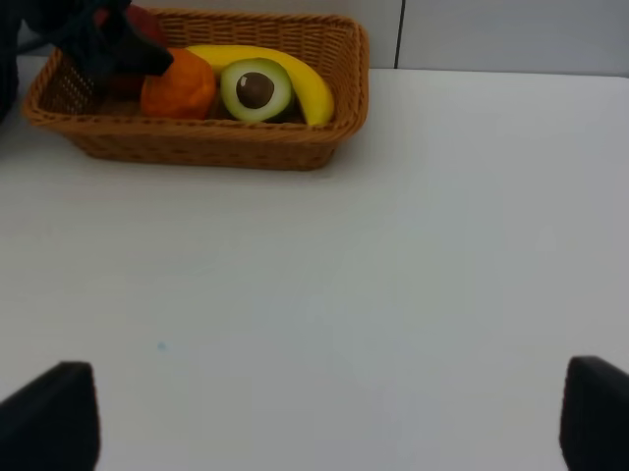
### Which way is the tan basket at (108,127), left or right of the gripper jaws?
left

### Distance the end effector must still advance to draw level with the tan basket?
15.4 in

